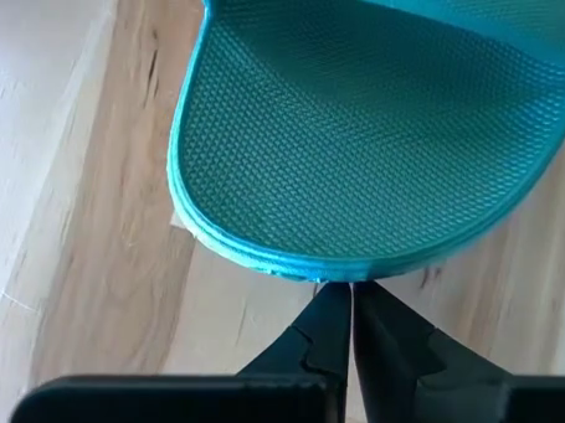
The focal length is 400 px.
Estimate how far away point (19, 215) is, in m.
0.13
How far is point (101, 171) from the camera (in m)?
0.13
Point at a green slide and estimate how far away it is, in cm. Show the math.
Position in the image: (381, 135)
Edge pixels: (170, 141), (561, 141)
Apparent span = 561 - 170 = 391 px
Actual span ≈ 10.8 cm
Depth = focal length × actual span / apparent span = 400 × 10.8 / 391 = 11.0 cm
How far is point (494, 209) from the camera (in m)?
0.11
